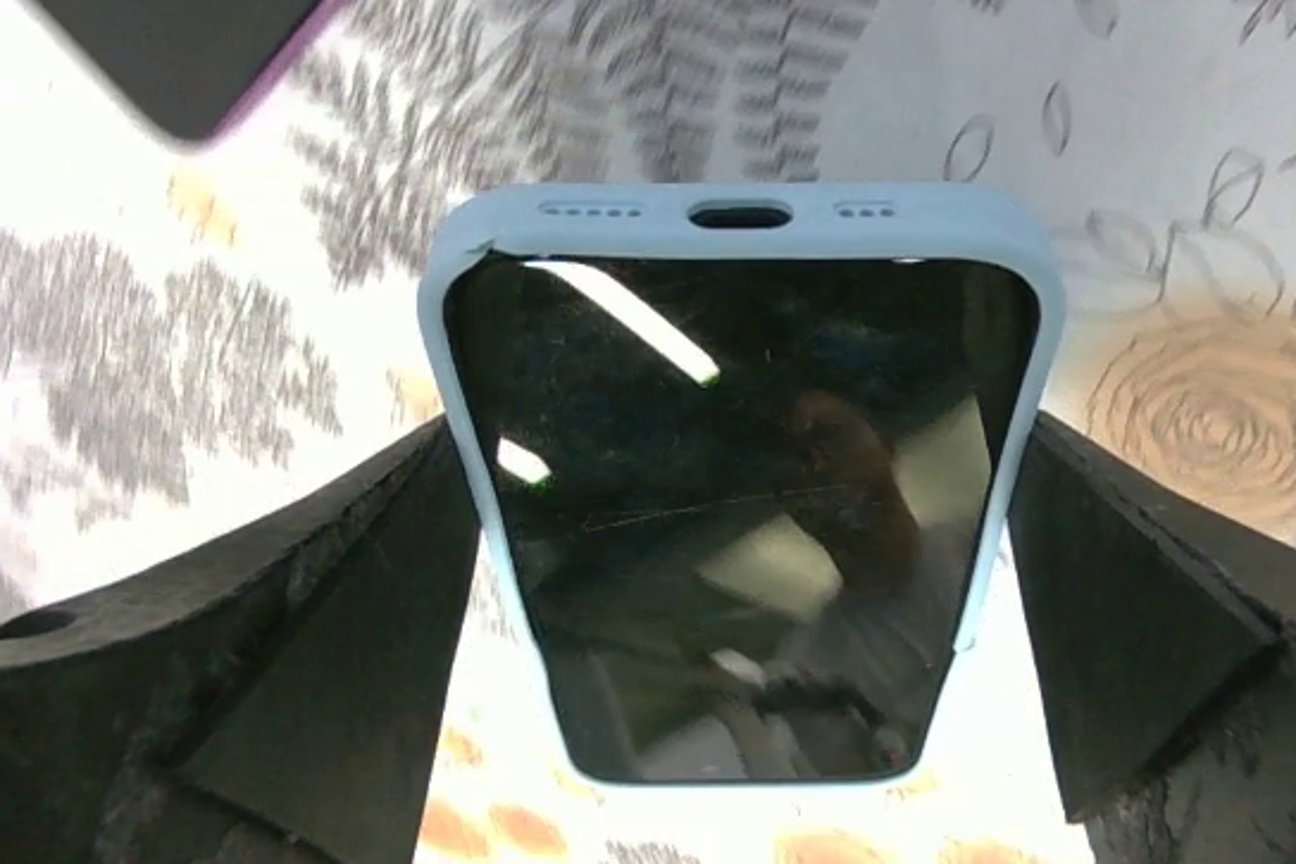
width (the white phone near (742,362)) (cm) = 6.8
